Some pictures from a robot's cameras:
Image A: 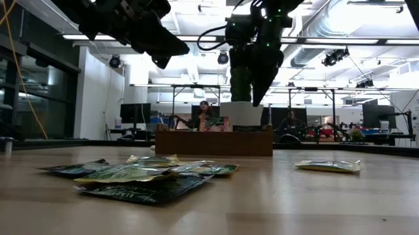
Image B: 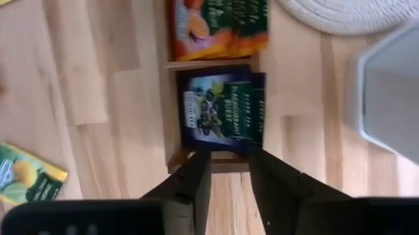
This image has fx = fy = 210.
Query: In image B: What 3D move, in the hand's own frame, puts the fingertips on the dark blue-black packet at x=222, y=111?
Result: left: 0.1 inches, up: 0.0 inches, forward: 2.5 inches
